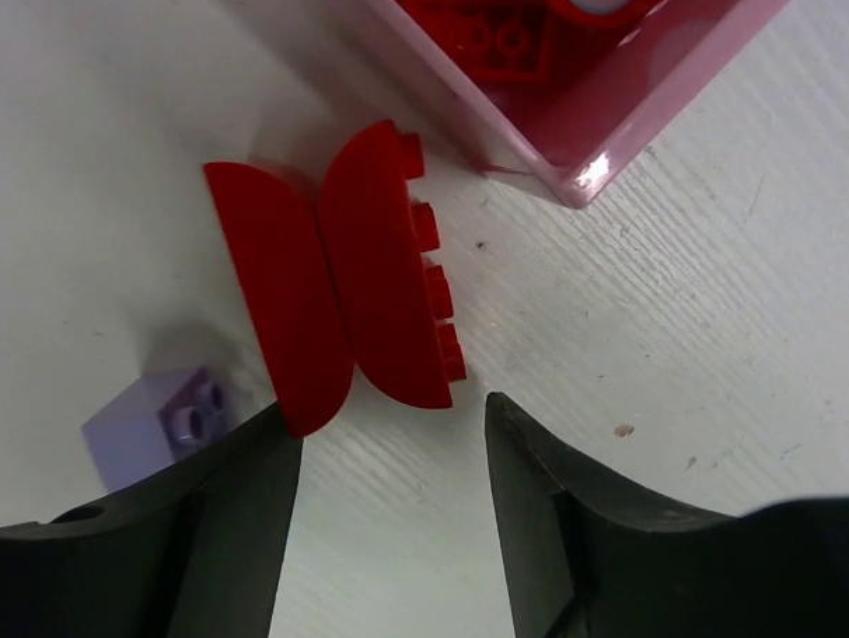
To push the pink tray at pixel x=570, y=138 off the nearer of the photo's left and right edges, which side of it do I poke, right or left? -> Left
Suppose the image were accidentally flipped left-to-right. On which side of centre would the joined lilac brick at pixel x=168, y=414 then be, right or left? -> Right
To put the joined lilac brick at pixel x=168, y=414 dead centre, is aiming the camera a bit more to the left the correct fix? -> Yes
